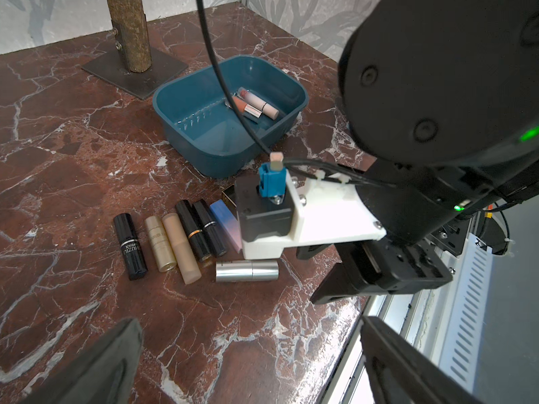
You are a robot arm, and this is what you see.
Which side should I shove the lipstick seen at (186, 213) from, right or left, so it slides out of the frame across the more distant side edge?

left

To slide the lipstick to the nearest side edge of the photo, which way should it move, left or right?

left

